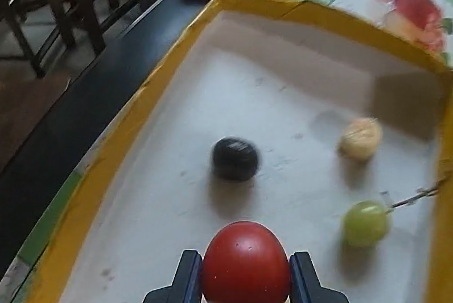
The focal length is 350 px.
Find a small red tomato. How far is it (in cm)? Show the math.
Pixel: (246, 266)
Opposite edges: (201, 270), (289, 270)
Size in pixels = 289 - 201 = 88 px
Real size ~ 2.9 cm
Distance from the camera = focal length * real size / size in pixels = 350 * 2.9 / 88 = 11.5 cm
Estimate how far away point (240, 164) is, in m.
0.192
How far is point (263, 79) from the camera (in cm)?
23.7
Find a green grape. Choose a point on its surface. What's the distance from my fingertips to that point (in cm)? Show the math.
Where the fingertips would meet: pixel (243, 271), depth ~ 13.1 cm
Green grape: pixel (366, 222), depth ~ 18.1 cm
Forward = object depth - fingertip depth = 18.1 - 13.1 = 5.0 cm
Right of the fingertips ~ 6.7 cm
Down from the fingertips ~ -1.2 cm
Total distance = sqrt(forward**2 + right**2 + down**2) = sqrt(5.0**2 + 6.7**2 + (-1.2)**2) = 8.4 cm
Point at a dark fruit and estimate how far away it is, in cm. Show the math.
Pixel: (237, 160)
Opposite edges: (211, 156), (259, 162)
Size in pixels = sqrt((259 - 211)**2 + (162 - 156)**2) = 48 px
Real size ~ 2.6 cm
Distance from the camera = focal length * real size / size in pixels = 350 * 2.6 / 48 = 19.0 cm
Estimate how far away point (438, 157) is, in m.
0.208
